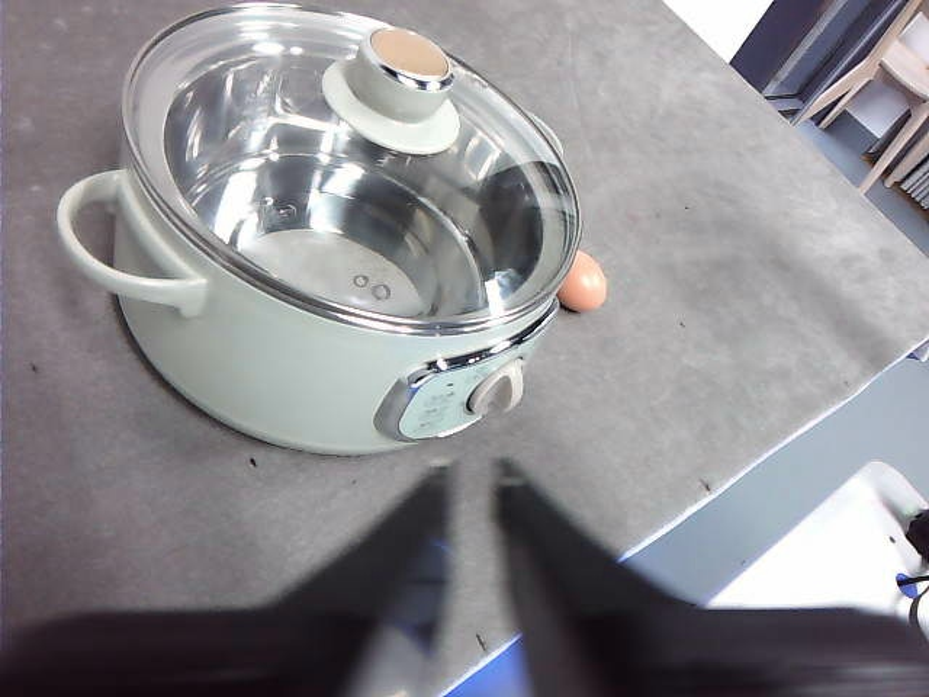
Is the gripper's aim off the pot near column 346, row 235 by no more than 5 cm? no
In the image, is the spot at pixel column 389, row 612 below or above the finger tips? In the image, the spot at pixel column 389, row 612 is below the finger tips.
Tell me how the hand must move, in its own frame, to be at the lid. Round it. It's 10 cm to the left, 4 cm up and 34 cm forward.
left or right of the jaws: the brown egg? Pretty sure it's right.
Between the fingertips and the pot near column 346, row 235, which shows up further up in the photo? In the photo, the pot near column 346, row 235 appears further up.
